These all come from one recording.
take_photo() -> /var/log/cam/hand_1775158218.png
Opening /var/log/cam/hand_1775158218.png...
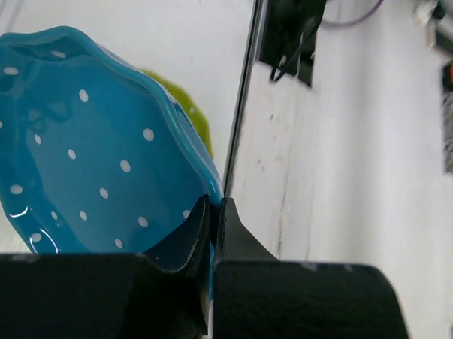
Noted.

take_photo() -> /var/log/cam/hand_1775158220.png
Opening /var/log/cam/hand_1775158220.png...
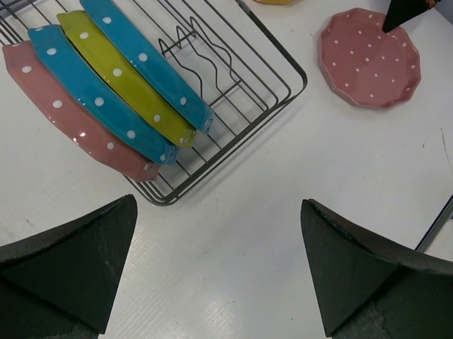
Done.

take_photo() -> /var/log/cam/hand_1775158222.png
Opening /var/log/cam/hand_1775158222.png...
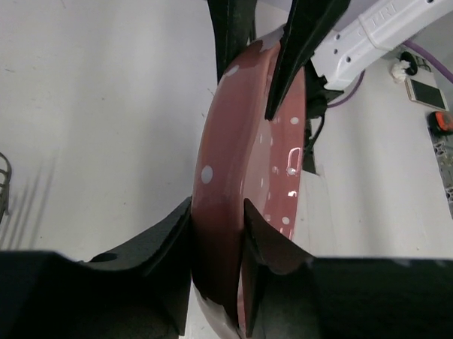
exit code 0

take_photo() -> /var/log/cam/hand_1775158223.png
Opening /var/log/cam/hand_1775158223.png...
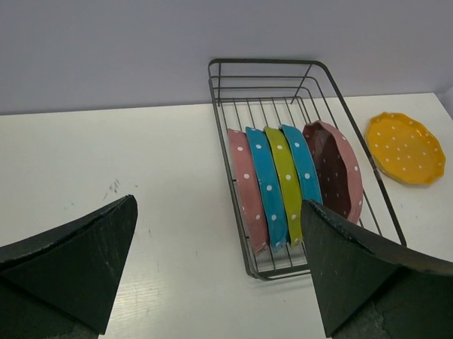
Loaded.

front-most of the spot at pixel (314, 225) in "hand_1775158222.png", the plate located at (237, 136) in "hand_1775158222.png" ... plate located at (237, 136) in "hand_1775158222.png"
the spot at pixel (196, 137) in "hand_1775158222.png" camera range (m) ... 0.481
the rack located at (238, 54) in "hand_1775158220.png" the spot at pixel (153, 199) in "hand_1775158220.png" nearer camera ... spot at pixel (153, 199) in "hand_1775158220.png"
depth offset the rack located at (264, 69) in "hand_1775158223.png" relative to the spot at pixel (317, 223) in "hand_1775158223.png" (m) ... 0.467
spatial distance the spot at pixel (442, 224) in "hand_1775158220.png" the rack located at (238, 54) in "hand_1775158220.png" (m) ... 0.444
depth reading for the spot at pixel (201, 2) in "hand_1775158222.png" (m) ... 0.589
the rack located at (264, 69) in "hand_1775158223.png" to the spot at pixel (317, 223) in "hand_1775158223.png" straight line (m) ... 0.520
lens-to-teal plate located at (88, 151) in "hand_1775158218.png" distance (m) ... 0.180
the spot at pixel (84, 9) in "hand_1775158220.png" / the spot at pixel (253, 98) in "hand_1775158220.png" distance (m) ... 0.270
